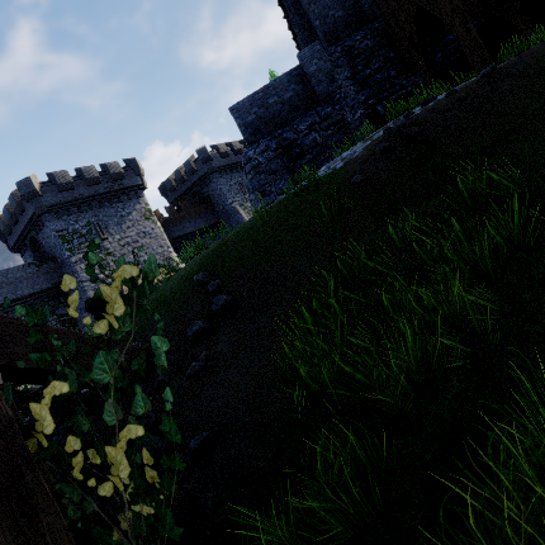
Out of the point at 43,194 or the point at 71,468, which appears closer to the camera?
the point at 71,468

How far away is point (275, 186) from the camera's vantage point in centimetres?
1458

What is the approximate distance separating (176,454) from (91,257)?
121cm

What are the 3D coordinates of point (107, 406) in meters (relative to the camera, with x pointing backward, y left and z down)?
(-2.46, 0.96, 0.76)

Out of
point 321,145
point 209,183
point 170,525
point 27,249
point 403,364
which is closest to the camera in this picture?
point 170,525

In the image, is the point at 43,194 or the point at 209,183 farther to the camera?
the point at 209,183

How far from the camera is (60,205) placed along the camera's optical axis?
116ft

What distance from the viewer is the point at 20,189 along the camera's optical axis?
3389 centimetres

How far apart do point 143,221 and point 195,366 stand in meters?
38.2

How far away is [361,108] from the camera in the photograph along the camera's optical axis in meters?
14.2

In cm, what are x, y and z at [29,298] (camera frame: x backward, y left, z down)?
(-3332, 1940, 192)

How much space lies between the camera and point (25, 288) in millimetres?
33278

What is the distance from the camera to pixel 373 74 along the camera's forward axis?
14435mm

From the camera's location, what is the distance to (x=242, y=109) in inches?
621

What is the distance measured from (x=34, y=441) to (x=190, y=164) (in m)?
49.8

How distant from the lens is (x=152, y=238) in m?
40.8

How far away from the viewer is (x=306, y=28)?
676 inches

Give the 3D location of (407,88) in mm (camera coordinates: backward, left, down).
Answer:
(-14066, -4915, -6735)

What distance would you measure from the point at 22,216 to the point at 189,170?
19483 millimetres

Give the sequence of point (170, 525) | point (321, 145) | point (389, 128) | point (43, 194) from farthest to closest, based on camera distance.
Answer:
point (43, 194) → point (321, 145) → point (389, 128) → point (170, 525)

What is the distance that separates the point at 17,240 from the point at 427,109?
140 feet

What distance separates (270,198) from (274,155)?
165 centimetres

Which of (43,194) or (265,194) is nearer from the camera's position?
(265,194)
